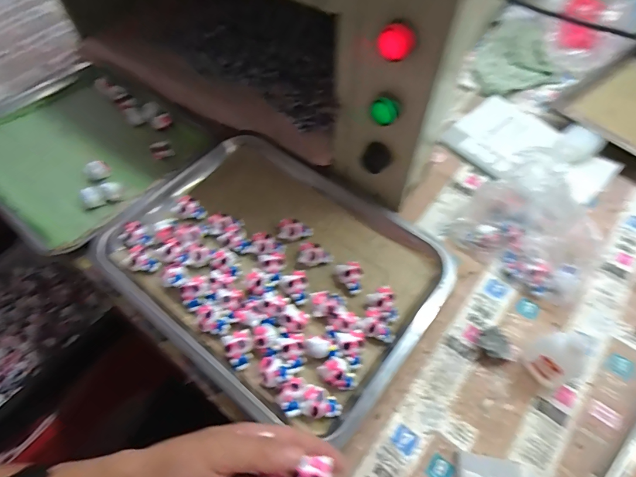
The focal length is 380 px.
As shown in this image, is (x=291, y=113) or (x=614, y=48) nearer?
(x=291, y=113)

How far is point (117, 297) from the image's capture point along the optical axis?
416 mm

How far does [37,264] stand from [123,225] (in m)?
0.421

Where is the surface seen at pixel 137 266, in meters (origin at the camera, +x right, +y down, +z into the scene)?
(-0.197, 0.030, 0.417)

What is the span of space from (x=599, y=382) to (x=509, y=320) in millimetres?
95

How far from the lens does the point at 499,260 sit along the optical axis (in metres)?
0.430

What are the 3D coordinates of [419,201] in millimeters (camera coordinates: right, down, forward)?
(129, -46, 482)

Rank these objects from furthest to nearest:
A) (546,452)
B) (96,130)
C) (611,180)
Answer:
(96,130) → (611,180) → (546,452)

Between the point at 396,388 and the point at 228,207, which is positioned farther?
the point at 228,207

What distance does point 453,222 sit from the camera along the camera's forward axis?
18.07 inches

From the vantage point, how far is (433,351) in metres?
0.380

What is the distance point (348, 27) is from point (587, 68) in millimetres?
489

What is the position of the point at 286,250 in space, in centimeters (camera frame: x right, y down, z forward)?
(-3.6, 1.3, 42.7)

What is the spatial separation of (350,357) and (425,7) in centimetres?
29.9

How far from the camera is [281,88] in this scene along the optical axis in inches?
22.73

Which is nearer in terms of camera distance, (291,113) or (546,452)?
(546,452)

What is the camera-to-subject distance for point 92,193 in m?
0.475

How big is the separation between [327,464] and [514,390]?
21.3 cm

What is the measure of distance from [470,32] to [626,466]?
66.5 centimetres

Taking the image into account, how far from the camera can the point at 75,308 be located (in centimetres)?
64.1

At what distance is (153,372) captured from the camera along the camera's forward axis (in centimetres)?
70.7

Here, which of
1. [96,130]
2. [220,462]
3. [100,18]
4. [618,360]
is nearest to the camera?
[220,462]

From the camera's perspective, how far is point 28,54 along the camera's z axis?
2.384 feet
